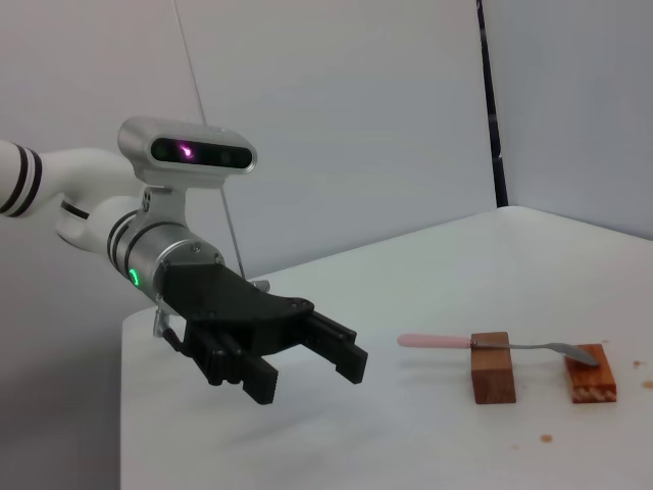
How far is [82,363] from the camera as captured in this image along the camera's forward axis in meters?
0.807

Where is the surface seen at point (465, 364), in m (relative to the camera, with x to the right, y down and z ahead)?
(0.111, 0.099, 0.519)

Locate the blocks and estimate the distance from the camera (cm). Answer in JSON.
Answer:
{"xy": [493, 380], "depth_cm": 44.9}

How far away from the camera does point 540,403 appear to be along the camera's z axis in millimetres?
447

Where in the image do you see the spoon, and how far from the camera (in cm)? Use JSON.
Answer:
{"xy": [438, 340], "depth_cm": 51.2}

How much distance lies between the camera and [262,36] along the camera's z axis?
0.772 m

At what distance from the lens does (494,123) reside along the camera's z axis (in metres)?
0.917

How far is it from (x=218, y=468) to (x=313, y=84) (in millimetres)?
520

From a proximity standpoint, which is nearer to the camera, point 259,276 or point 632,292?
point 632,292

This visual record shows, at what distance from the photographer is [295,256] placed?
0.867 metres

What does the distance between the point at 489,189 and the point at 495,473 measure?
0.607m

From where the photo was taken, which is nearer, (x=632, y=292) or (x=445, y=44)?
(x=632, y=292)

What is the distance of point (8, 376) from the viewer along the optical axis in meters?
0.781

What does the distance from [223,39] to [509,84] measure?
1.289 feet

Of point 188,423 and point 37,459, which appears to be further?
point 37,459

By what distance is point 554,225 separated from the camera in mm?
828

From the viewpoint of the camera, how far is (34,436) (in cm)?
81.1

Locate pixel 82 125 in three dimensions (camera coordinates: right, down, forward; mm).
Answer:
(-298, -144, 738)

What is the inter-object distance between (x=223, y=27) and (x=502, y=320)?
477 millimetres
